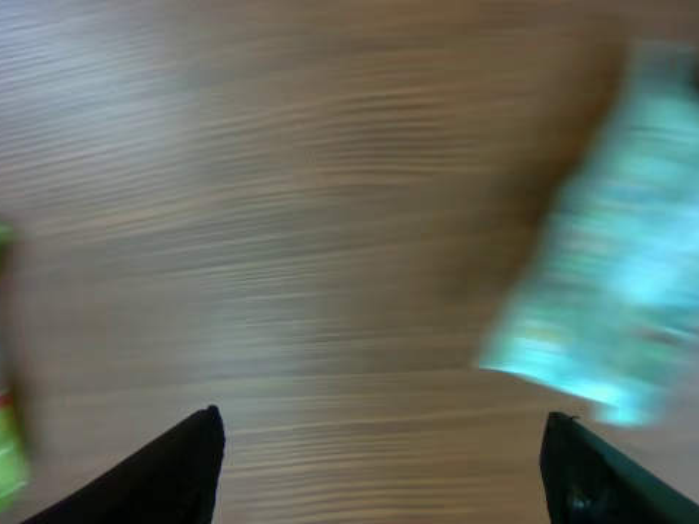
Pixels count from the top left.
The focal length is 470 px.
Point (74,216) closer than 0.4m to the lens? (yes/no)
Yes
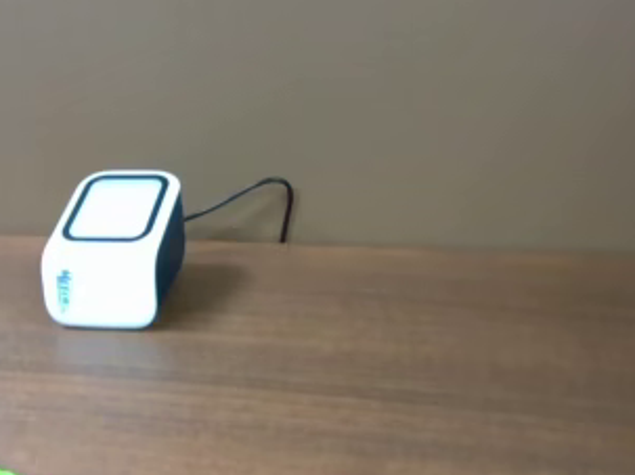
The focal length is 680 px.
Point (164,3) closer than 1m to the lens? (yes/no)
Yes
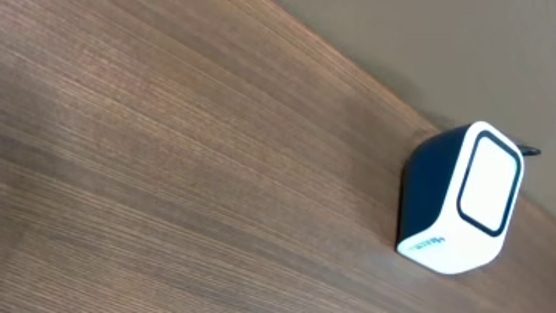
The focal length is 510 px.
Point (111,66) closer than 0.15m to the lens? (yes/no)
No
